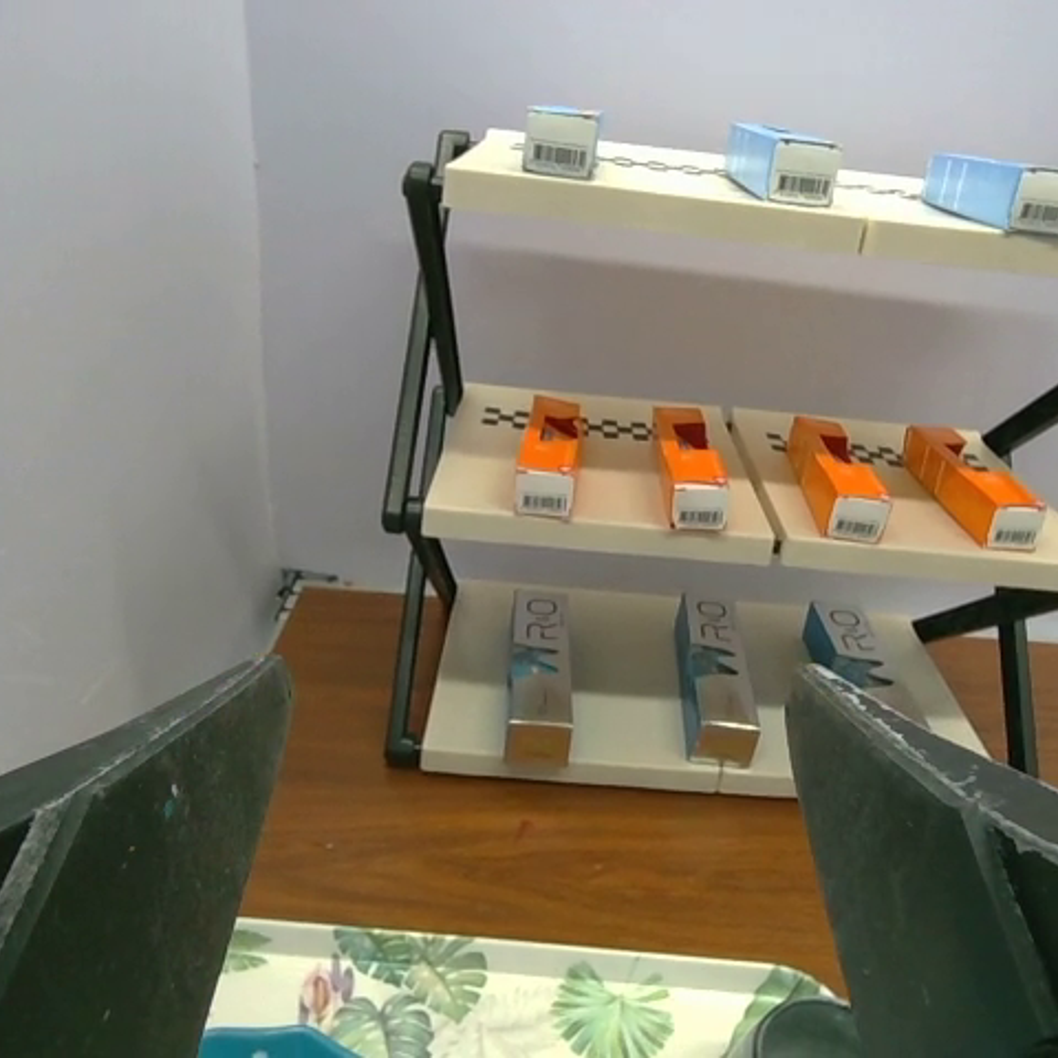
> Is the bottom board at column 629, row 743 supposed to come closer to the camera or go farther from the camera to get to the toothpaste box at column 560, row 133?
Closer
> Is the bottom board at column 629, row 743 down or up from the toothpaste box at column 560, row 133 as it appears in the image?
Down
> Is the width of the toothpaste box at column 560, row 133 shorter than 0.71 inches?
No
